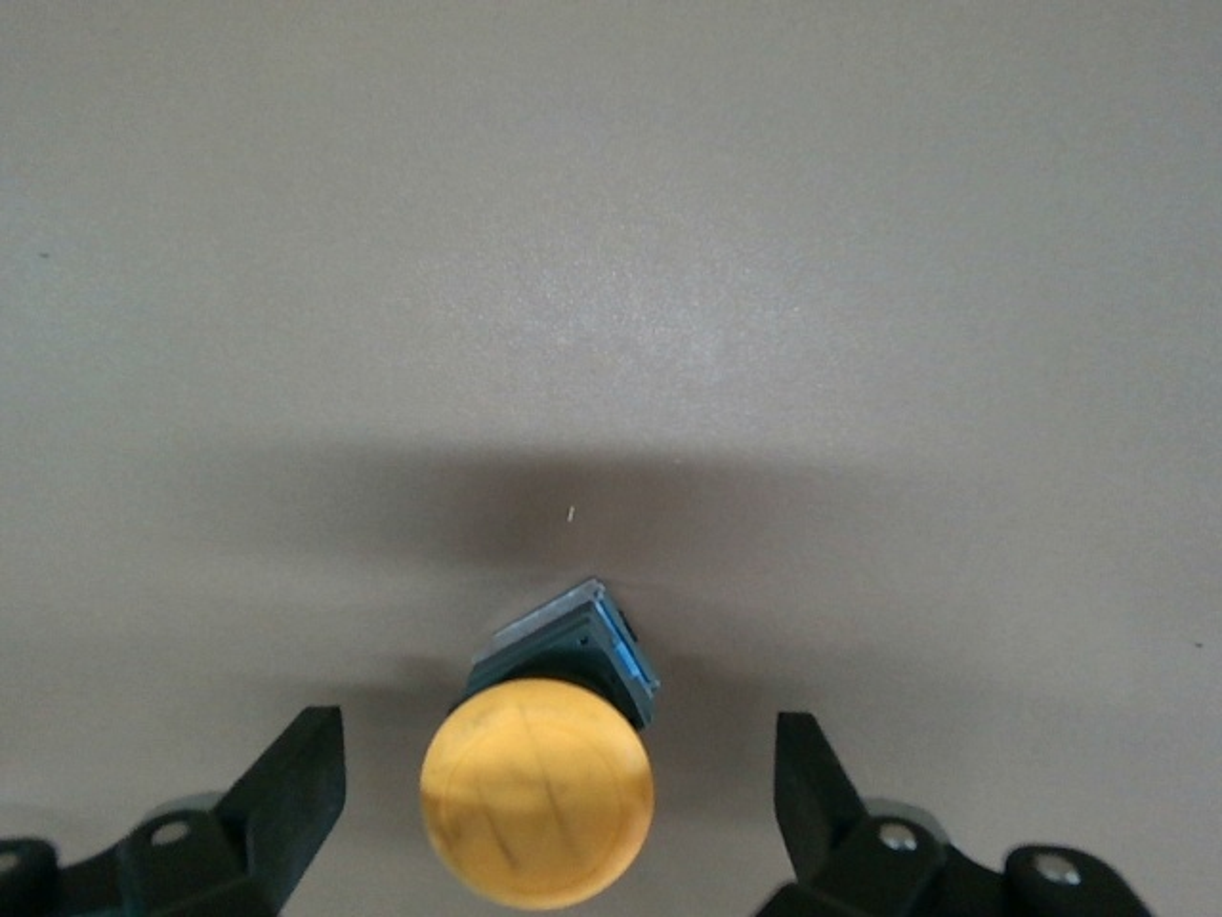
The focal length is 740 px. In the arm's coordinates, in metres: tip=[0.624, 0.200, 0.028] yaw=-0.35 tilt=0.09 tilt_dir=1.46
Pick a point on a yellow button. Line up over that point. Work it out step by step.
Yellow button: pixel (539, 788)
Where the gripper would land: (567, 730)
Gap right in the picture ≈ 0.000 m
Gap up in the picture ≈ 0.009 m (measured parallel to the ground, though from here the point appears below the landing spot)
Picture right, in the arm's axes = (cos(yaw), sin(yaw)) = (cos(-0.35), sin(-0.35)) = (0.939, -0.343)
Picture up, in the arm's axes = (-sin(yaw), cos(yaw)) = (0.343, 0.939)
Move = gap right × picture right + gap up × picture up = 0.000 × (0.939, -0.343) + 0.009 × (0.343, 0.939) = (0.003, 0.008) m
Target = tip + move = (0.624, 0.200) + (0.003, 0.008) = (0.627, 0.208) m
Distance to move = √(0.003² + 0.008²) = 0.009 m
Lined up already (within 0.02 m)? 0.009 < 0.02, so yes
